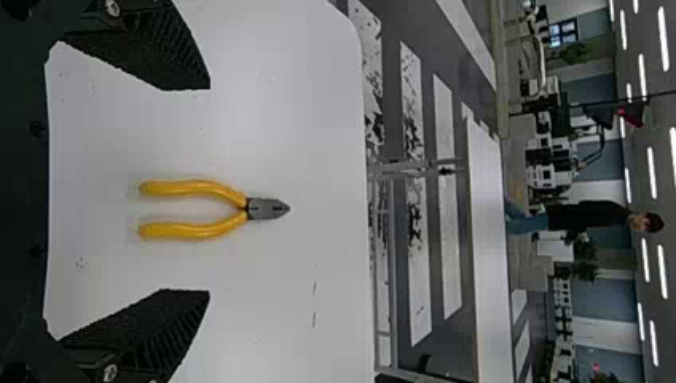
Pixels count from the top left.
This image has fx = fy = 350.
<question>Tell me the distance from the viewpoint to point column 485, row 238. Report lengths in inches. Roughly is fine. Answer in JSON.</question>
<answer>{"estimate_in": 48}</answer>
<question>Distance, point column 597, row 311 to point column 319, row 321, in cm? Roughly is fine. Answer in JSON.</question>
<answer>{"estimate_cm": 1266}</answer>
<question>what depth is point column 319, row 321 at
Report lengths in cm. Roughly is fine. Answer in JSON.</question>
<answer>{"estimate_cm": 43}</answer>
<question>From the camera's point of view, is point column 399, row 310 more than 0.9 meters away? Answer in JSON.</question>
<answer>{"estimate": true}</answer>
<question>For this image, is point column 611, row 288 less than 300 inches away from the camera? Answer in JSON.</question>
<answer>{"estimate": false}</answer>
